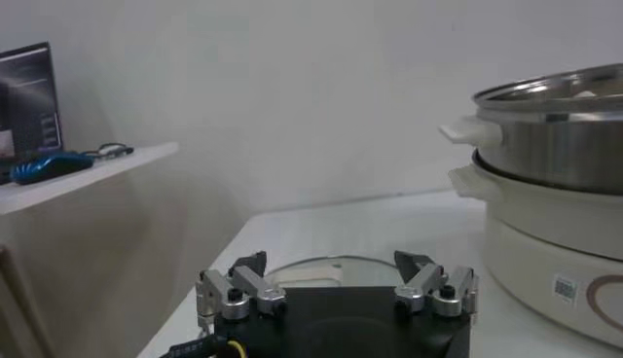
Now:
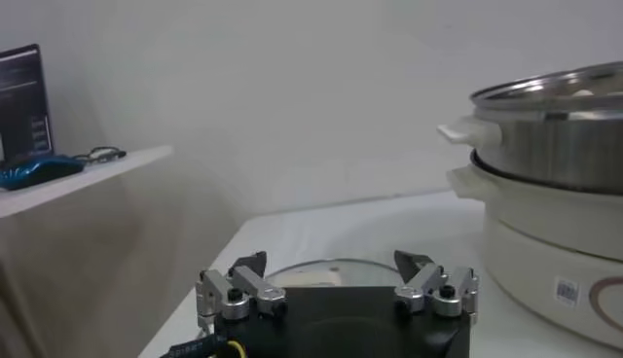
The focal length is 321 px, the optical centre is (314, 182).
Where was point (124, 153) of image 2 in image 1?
[131, 149]
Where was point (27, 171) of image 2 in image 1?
[39, 167]
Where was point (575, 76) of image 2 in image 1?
[578, 77]
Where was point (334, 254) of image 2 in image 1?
[337, 251]
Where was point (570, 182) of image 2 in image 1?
[569, 182]
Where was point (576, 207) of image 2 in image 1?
[575, 207]
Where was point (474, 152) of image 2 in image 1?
[476, 151]
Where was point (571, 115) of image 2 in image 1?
[572, 116]
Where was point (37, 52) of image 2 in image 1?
[47, 49]
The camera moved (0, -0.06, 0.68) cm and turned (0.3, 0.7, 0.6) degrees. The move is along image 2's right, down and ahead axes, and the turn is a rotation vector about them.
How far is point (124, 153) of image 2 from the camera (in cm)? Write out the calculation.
Same point in image 1: (131, 149)
Lens distortion: small
With the camera's turn undone = (131, 149) rotated by (-0.3, -0.7, -0.6) degrees = (126, 152)
Disparity in x = 126 - 124 = 2 px, too small to triangulate
Estimated depth ≈ 59.4 cm
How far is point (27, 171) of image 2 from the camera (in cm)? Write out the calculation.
Same point in image 1: (39, 167)
Lens distortion: small
With the camera's turn undone = (39, 167) rotated by (-0.3, -0.7, -0.6) degrees = (32, 171)
Disparity in x = 32 - 27 = 5 px, too small to triangulate
Estimated depth ≈ 40.3 cm
